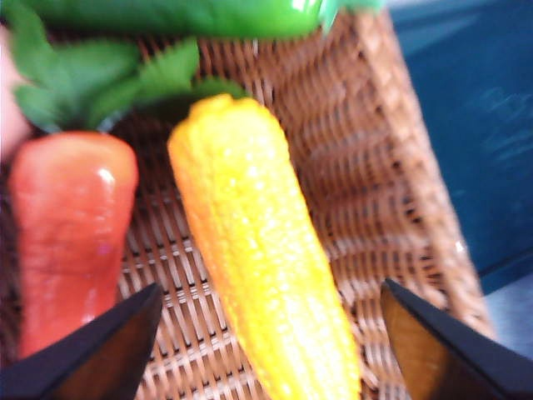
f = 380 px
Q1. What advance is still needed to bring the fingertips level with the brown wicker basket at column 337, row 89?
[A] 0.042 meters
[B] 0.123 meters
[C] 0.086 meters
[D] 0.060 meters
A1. D

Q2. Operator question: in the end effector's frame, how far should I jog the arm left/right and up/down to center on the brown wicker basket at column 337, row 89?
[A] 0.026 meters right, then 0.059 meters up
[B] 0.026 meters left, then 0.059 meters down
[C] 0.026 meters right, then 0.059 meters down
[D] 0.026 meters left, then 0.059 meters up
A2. A

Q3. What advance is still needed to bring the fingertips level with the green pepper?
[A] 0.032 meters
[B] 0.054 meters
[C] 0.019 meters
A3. B

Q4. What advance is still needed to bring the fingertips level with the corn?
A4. 0.012 meters

